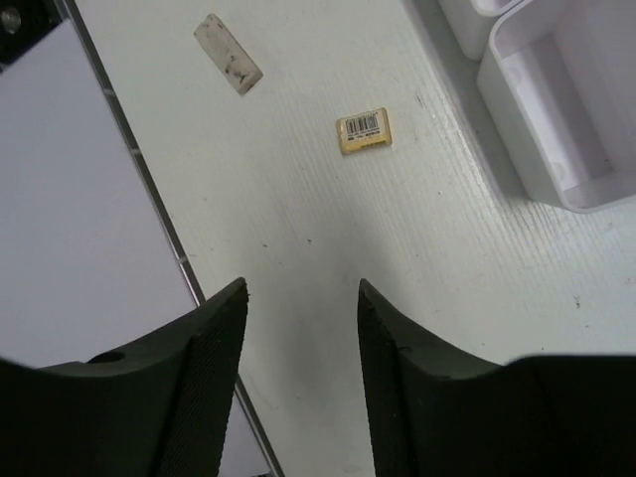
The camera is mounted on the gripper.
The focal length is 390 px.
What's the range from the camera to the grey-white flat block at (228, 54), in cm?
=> 26.9cm
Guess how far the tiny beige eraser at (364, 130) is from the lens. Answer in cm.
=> 24.9cm
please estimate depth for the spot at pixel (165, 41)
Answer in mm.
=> 293mm
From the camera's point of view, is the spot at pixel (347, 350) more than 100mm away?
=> yes
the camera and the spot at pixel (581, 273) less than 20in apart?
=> yes
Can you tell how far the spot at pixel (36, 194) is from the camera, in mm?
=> 347mm
